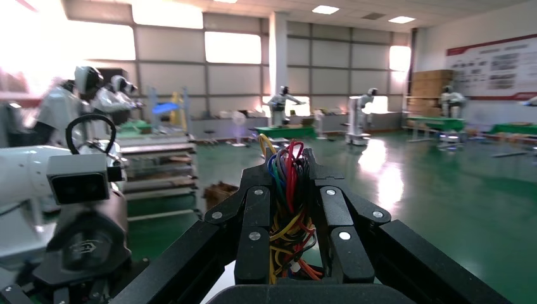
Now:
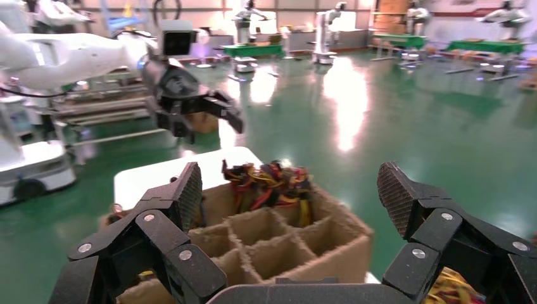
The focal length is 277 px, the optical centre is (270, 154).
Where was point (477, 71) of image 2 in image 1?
[529, 154]
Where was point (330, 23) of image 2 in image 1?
[362, 106]
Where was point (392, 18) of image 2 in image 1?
[426, 101]
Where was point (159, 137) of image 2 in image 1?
[181, 219]
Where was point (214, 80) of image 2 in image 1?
[248, 158]
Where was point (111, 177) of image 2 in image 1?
hidden
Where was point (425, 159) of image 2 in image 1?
[484, 263]
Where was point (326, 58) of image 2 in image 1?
[360, 139]
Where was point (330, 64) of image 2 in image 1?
[364, 145]
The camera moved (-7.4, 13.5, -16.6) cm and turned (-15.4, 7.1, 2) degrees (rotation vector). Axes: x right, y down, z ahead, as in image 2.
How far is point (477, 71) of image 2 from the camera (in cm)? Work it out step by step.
Match in image 1: (529, 154)
Lens distortion: small
Without the rotation = (529, 154) rotated by (15.4, -7.1, -2) degrees = (478, 73)
Disparity in y = 73 - 71 = 2 px, too small to triangulate
Estimated depth ≈ 635.8 cm
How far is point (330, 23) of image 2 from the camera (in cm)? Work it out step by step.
Match in image 1: (362, 106)
Lens distortion: small
Without the rotation = (362, 106) rotated by (15.4, -7.1, -2) degrees = (328, 24)
Disparity in x = 328 - 330 = -2 px, too small to triangulate
Estimated depth ≈ 679.6 cm
